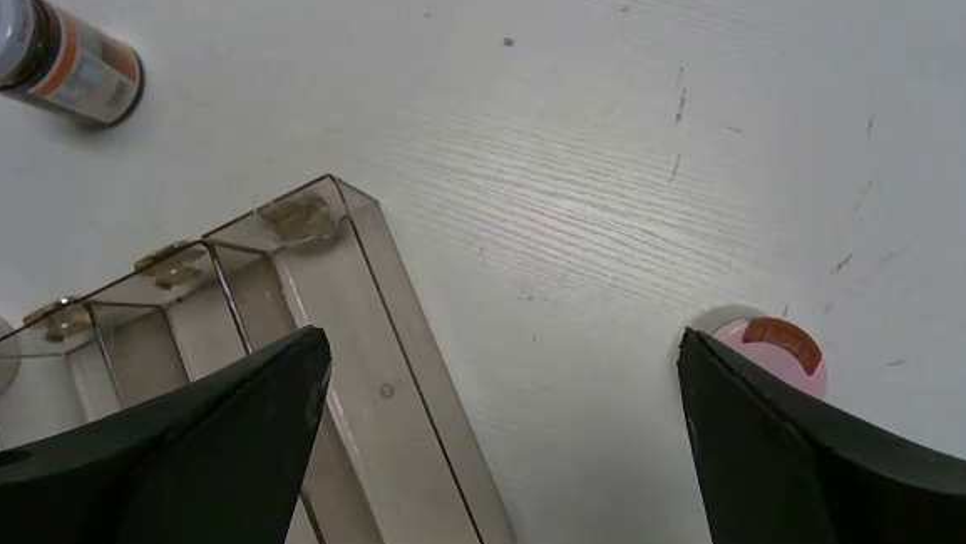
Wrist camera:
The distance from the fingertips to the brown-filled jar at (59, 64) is 36.9 cm.
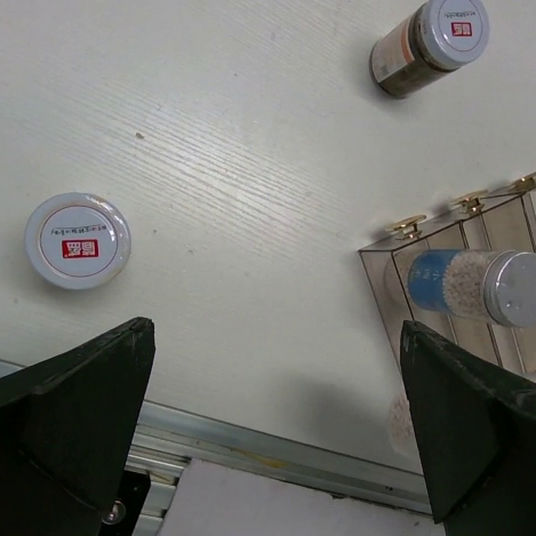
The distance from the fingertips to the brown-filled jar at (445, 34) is 32.5 cm.
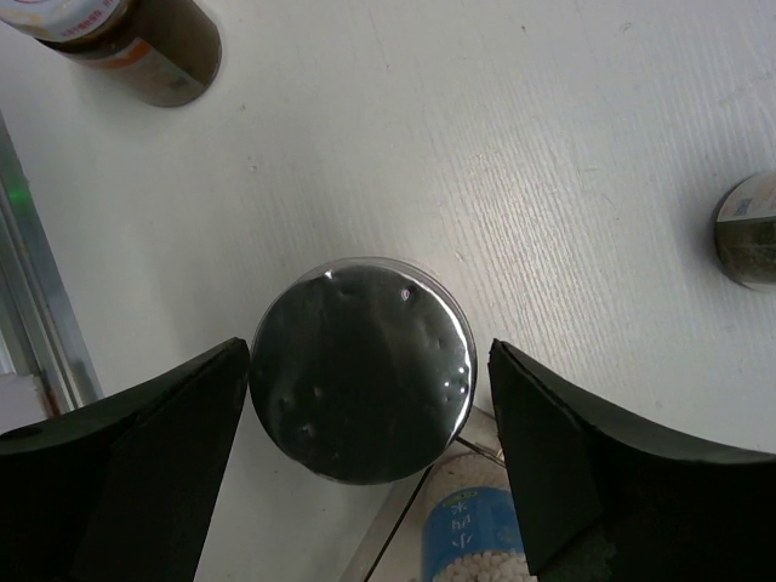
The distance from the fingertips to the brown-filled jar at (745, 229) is 19.3 cm.
